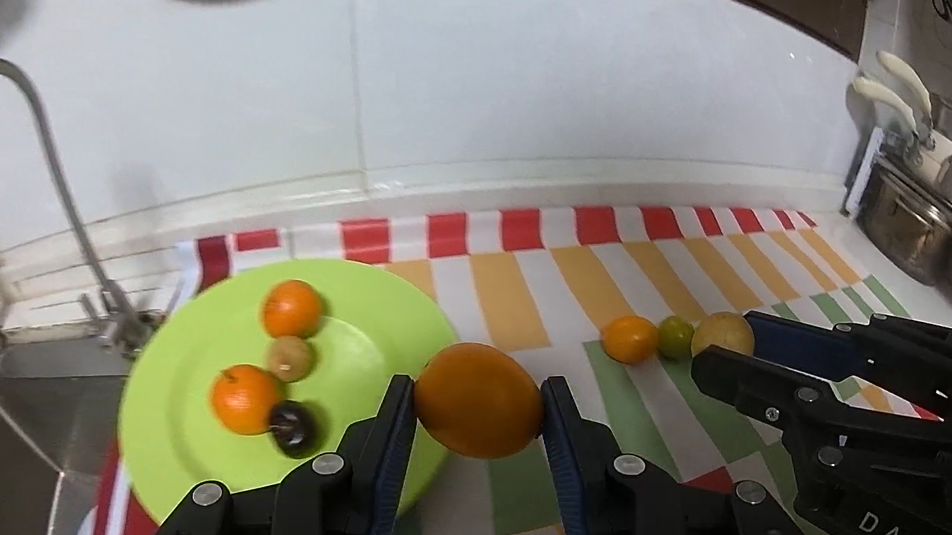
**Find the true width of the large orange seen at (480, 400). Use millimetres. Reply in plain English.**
The span of the large orange seen at (480, 400) from edge to edge is 37 mm.

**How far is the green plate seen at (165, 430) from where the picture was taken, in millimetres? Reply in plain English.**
The green plate seen at (165, 430) sits 183 mm from the camera.

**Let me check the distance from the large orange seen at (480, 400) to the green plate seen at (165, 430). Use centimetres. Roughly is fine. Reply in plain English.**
The distance from the large orange seen at (480, 400) to the green plate seen at (165, 430) is 21 cm.

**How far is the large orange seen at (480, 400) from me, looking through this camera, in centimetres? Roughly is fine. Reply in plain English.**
The range from the camera to the large orange seen at (480, 400) is 11 cm.

